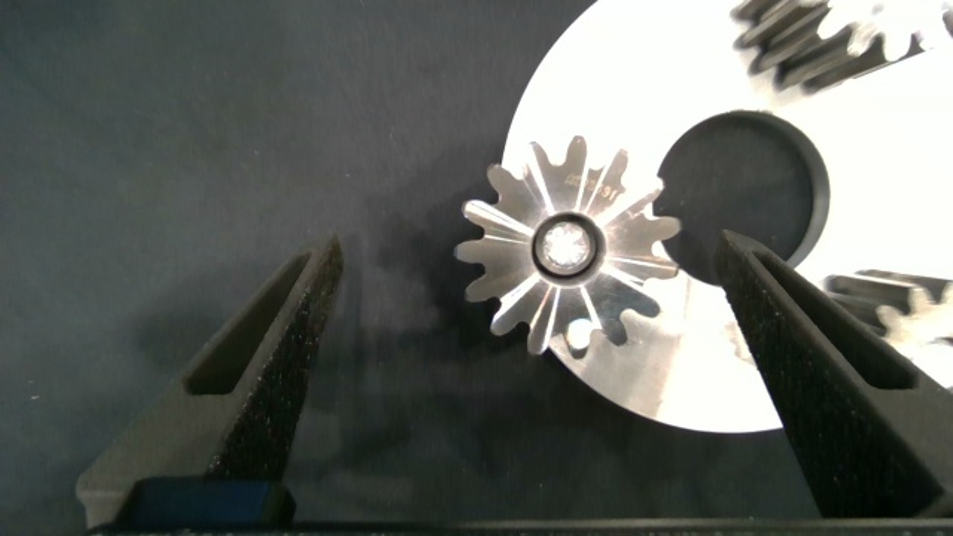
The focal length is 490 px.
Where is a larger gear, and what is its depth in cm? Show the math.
Location: (568, 258)
Opposite edges: (485, 266), (674, 220)
Apparent size = sqrt((674 - 485)^2 + (266 - 220)^2) = 195 px
Physical size: about 4.3 cm
Depth = focal length * physical size / apparent size = 490 * 4.3 / 195 = 10.8 cm
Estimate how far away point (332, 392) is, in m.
0.15
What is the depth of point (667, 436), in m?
0.15
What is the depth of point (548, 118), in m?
0.14
